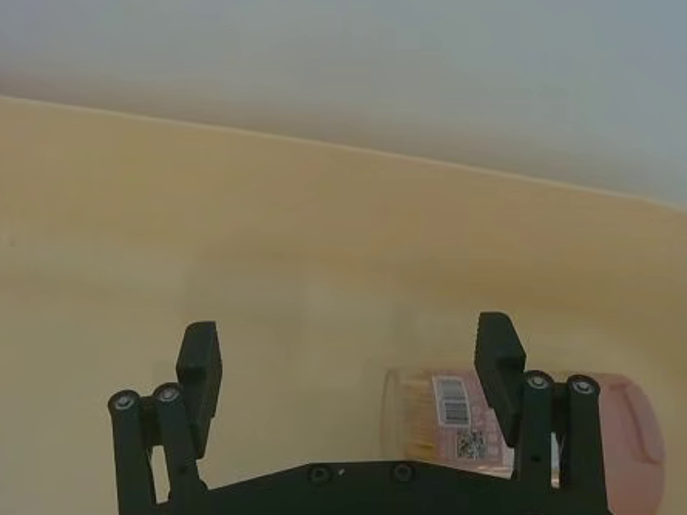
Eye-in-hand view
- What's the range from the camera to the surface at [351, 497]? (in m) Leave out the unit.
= 0.110
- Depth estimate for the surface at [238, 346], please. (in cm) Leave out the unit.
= 23.2
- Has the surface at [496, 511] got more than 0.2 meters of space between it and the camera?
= No
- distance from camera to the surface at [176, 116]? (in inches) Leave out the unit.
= 9.2
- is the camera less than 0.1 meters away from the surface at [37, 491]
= No
